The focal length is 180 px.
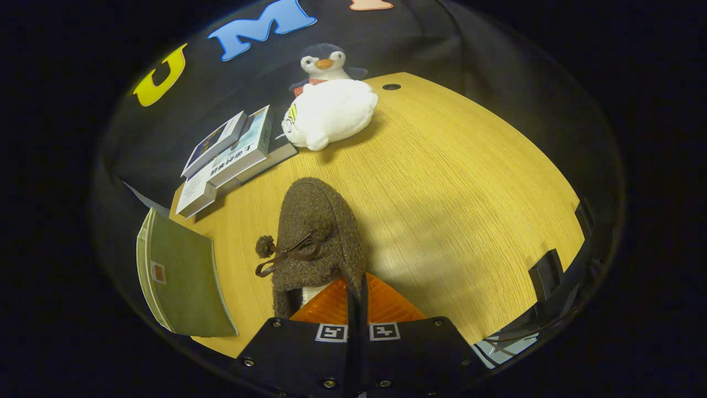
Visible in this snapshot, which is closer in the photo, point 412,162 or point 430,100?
point 412,162

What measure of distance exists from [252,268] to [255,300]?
0.07 m

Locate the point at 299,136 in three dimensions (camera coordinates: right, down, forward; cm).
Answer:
(-11.0, -14.8, 30.0)

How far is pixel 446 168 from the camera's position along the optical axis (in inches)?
9.83

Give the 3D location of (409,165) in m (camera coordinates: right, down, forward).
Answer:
(0.081, -0.074, 0.272)

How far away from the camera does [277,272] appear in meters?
0.14

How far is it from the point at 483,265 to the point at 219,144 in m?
0.58

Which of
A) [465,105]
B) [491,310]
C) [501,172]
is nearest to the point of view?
[491,310]

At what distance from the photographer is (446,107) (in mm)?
318

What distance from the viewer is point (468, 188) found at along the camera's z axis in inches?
8.92

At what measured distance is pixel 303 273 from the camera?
0.437 ft

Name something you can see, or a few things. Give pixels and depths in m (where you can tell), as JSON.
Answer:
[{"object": "penguin", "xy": [325, 61]}, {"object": "worktop", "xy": [470, 182], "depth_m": 0.230}]

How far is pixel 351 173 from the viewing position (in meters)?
0.29

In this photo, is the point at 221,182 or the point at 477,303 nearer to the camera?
the point at 477,303

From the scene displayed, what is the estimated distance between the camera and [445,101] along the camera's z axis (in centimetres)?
33.1

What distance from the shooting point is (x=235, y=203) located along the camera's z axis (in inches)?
13.28

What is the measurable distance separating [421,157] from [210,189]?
0.44 meters

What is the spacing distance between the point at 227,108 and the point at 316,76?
446 mm
